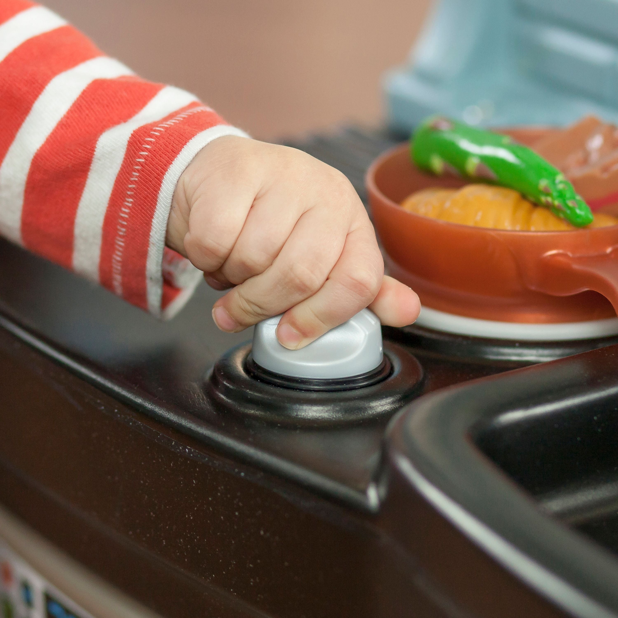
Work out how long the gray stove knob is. 1.5in.
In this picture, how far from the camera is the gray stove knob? 15.4in.
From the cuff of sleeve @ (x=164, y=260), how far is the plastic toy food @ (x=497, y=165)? 4.7in.
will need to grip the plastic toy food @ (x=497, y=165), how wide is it 0.7in.
